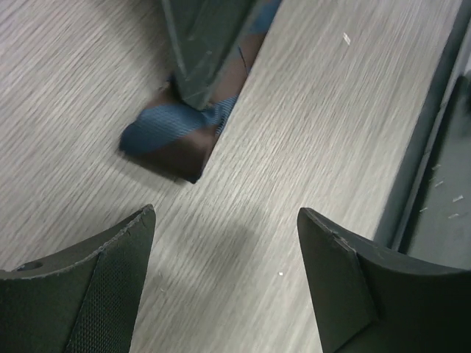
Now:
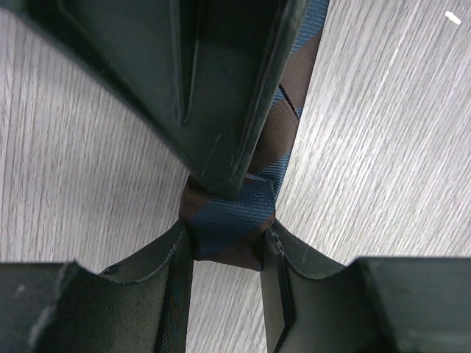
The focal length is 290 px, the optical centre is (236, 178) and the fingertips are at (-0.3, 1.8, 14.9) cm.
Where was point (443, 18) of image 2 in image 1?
[341, 37]
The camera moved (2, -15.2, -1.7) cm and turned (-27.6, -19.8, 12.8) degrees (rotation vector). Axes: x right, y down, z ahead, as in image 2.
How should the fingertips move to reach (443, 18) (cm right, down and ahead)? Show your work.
In image 1: (341, 37)
Lens distortion: small
Corrected for the turn = (341, 37) rotated by (27.6, 19.8, -12.8) degrees = (508, -382)
Parallax in y = -382 − 18 = -400 px
Pixels from centre = -382 − 178 = -560 px
Depth = (focal length × move down − pixels from centre × move ahead) ÷ parallax = (290 × (-15.2) − (-560) × (-1.7)) ÷ (-400) = (-4408 − 952) ÷ (-400) = -5360 ÷ (-400) = 13.4 cm
Right of the camera ≈ 9.7 cm
Down from the camera ≈ -7.5 cm
Offset = (right, down, depth) − fingertips = (9.7, -7.5, 13.4) − (-0.3, 1.8, 14.9) = (10.0, -9.3, -1.5) cm
If I closed now, would that point be between the fingertips? no
